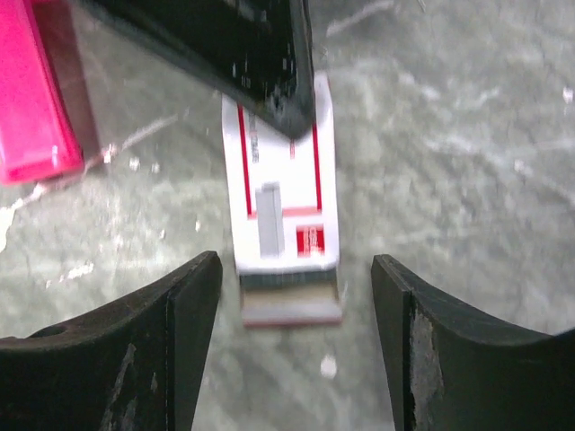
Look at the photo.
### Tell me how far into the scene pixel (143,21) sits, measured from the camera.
roughly 10.4 centimetres

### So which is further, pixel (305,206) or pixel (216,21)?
pixel (305,206)

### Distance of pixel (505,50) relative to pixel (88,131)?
roughly 17.2 centimetres

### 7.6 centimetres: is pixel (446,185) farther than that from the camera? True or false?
true

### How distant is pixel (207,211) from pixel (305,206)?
roughly 4.1 centimetres

